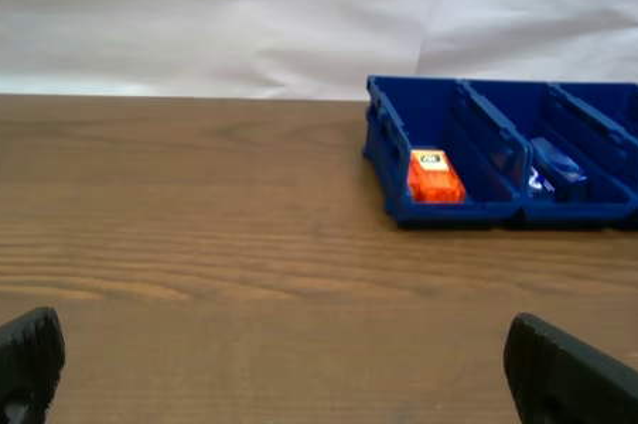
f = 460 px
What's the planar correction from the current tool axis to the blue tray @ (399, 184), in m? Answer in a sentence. The alignment correction needed for the blue tray @ (399, 184) in the gripper frame is 0.087 m to the right and 0.108 m down.
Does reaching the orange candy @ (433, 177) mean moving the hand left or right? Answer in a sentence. Relative to the end effector, the orange candy @ (433, 177) falls on the right.
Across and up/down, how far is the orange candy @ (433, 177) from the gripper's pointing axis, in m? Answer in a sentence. To line the gripper up with the orange candy @ (433, 177) in its own frame, it should move 0.120 m to the right and 0.110 m down.
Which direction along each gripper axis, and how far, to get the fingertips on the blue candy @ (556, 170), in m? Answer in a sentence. Using the gripper's own axes, the move from the fingertips to the blue candy @ (556, 170) is 0.235 m to the right, 0.110 m down and 0.314 m forward.
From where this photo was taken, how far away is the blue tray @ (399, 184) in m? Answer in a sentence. The camera sees the blue tray at a depth of 0.386 m.
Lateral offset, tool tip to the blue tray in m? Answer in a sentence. The TCP must translate sideways to align with the blue tray, by 0.087 m to the right.
